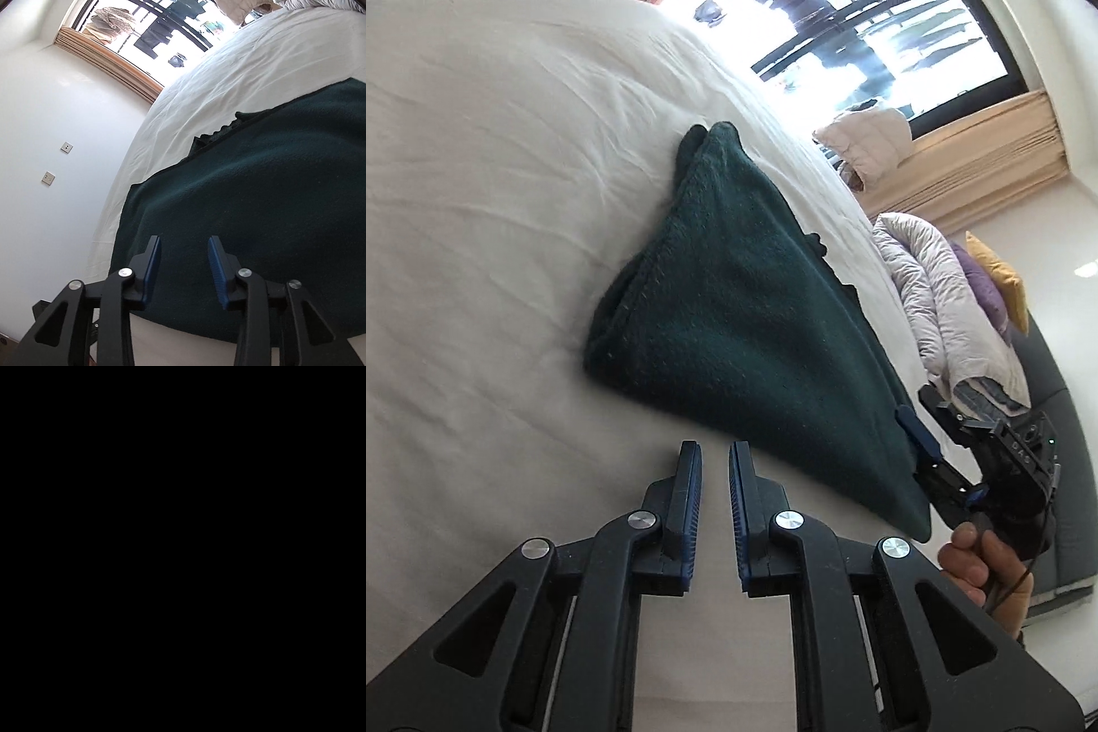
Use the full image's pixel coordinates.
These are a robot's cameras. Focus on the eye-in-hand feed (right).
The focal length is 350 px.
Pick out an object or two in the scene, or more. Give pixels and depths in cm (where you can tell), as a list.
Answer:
- white bed sheet (442, 237): 7.5 cm
- window (882, 40)
- dark green garment (736, 337): 16.5 cm

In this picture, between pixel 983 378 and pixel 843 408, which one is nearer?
pixel 843 408

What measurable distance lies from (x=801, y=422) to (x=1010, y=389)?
1.431m

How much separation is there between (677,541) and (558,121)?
0.617 ft

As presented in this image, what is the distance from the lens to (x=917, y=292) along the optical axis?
3.838ft

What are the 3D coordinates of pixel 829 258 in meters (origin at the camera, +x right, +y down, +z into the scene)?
(0.139, -0.151, 0.460)

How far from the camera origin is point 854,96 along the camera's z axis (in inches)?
90.99

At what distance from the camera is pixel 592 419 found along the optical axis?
104 mm

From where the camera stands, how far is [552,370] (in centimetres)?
9.8

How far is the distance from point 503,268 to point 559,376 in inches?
1.61

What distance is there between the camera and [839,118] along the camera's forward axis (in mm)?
1592

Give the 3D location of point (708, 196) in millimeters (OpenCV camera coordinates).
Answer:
(-13, -102, 191)

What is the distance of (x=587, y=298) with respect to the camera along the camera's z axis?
11.7cm

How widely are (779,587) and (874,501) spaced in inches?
8.62

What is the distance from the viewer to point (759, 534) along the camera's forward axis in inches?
2.91

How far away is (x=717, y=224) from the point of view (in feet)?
0.621

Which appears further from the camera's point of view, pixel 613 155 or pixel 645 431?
pixel 613 155

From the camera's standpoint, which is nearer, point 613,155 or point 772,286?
point 613,155
